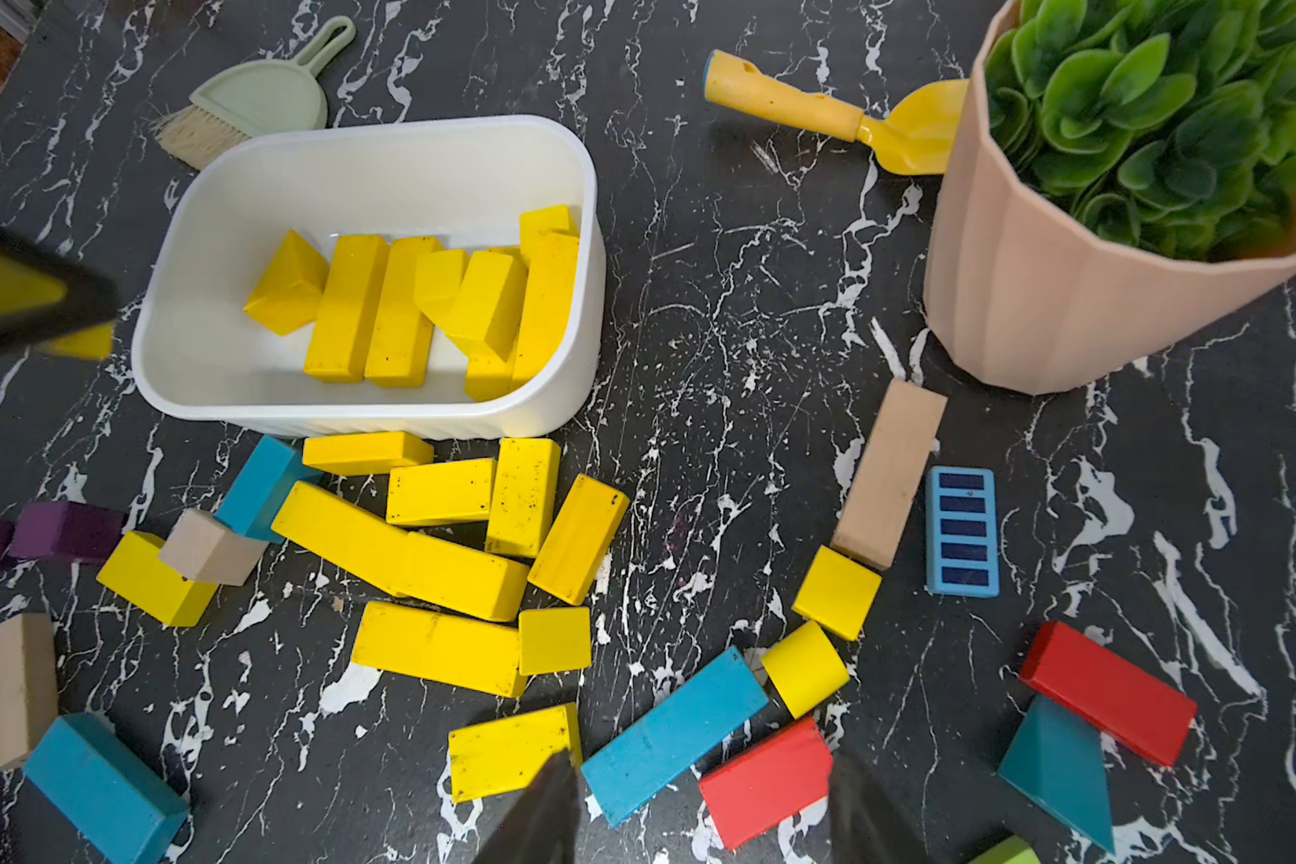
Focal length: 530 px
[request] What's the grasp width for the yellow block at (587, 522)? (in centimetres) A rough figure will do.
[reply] 3 cm.
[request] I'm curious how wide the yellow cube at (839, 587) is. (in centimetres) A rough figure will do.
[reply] 3 cm.
